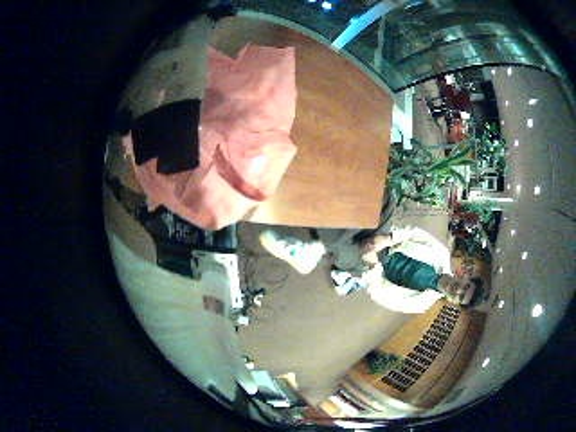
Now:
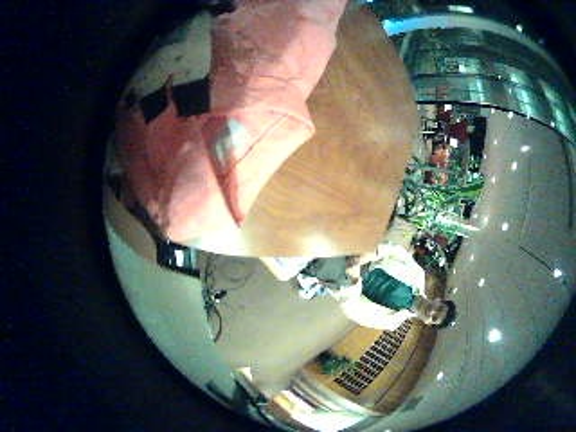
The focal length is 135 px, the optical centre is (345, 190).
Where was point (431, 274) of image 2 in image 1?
[474, 258]
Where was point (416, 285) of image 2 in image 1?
[440, 264]
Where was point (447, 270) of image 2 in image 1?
[491, 251]
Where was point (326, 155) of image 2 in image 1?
[301, 160]
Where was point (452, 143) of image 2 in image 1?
[464, 115]
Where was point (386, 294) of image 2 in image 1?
[409, 276]
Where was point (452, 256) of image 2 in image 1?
[495, 235]
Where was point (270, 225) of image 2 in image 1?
[275, 204]
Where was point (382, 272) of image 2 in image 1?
[402, 255]
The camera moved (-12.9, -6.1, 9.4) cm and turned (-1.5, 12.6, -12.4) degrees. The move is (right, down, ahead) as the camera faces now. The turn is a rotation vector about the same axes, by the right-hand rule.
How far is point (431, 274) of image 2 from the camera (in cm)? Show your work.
In image 1: (474, 258)
Lens distortion: too large to triangulate
Depth by eye ≈ 526.3 cm
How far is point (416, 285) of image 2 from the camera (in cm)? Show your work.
In image 1: (440, 264)
Lens distortion: too large to triangulate
Depth by eye ≈ 67.0 cm
